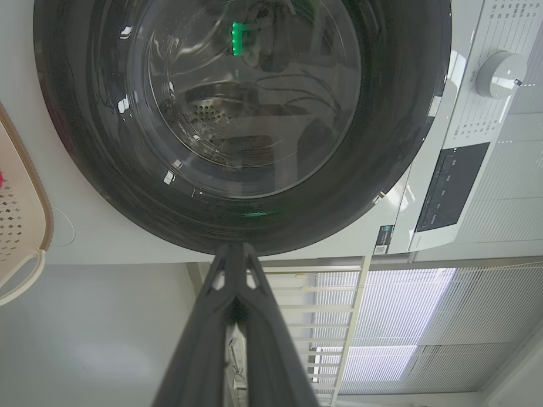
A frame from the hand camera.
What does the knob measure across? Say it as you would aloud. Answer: Five centimetres.
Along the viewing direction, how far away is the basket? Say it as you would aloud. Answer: Forty-four centimetres.
